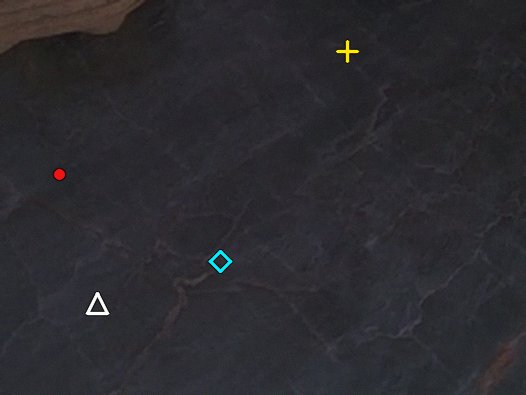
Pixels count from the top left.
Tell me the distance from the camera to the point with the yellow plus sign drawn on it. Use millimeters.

308

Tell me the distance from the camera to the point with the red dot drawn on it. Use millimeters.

284

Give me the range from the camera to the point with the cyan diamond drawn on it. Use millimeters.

275

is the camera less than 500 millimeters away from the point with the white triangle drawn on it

Yes.

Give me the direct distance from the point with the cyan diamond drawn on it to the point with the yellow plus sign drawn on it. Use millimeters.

98

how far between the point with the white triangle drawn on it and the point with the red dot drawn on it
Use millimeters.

49

